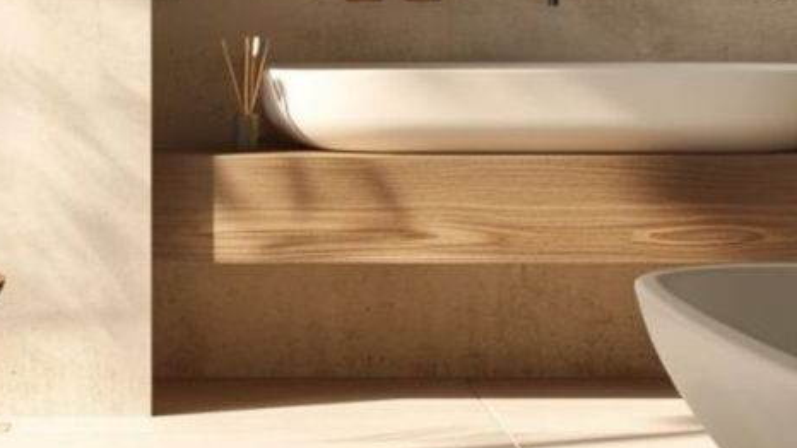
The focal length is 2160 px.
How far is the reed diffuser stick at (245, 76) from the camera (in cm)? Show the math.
Opposite edges: (247, 36), (247, 116)
True span ≈ 17.8 cm
Span in the image = 116 - 36 = 80 px
Distance from the camera = focal length * true span / span in the image = 2160 * 17.8 / 80 = 480.6 cm
